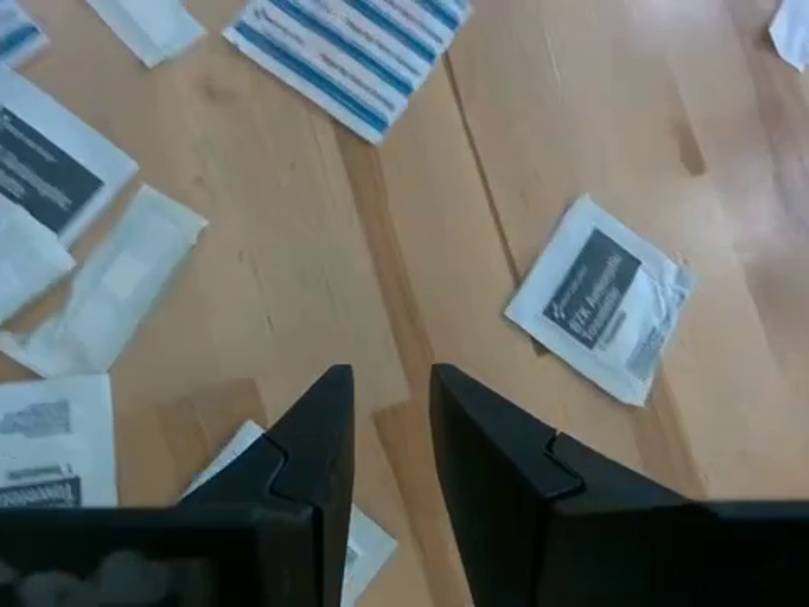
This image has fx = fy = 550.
Question: is the white packet near [602, 295] more than 10 cm across
True or false?
Answer: false

Question: which direction does the blue-striped strip near [317, 78] need to be dragged to reach the white packet near [602, 295], right or left?
Answer: right

Question: On screen, is the blue-striped strip near [317, 78] positioned down or up compared with the white packet near [602, 295]?
Answer: up

